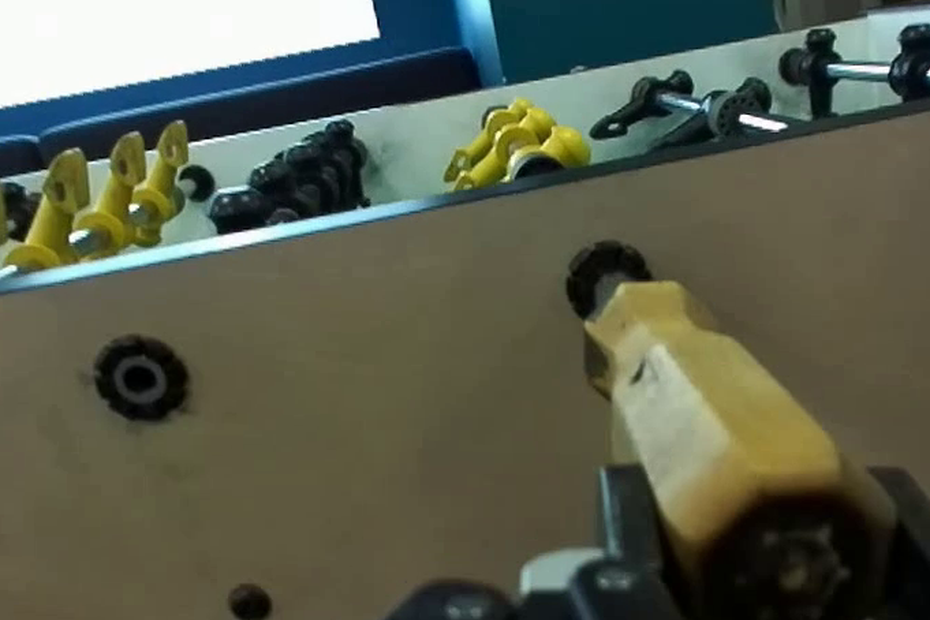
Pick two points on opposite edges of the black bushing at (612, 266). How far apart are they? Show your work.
True size ~ 2.6 cm
Endpoints: (567, 295), (638, 251)
Apparent size = sqrt((638 - 567)**2 + (295 - 251)**2) = 84 px
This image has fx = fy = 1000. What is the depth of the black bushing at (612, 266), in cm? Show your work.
Depth = focal length * true size / apparent size = 1000 * 2.6 / 84 = 31.0 cm
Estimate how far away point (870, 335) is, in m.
0.333
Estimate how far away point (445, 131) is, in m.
0.846
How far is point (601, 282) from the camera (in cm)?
30.8
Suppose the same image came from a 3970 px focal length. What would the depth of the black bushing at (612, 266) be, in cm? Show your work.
Depth = focal length * true size / apparent size = 3970 * 2.6 / 84 = 122.9 cm
